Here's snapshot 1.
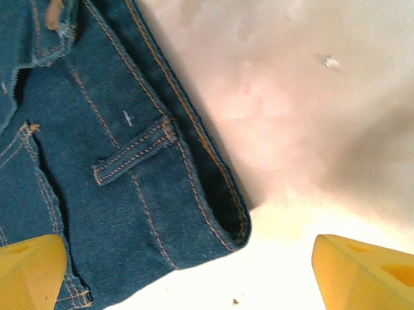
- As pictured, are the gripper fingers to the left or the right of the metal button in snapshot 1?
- right
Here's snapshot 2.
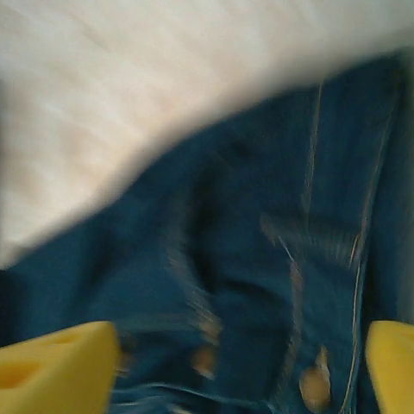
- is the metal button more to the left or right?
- right
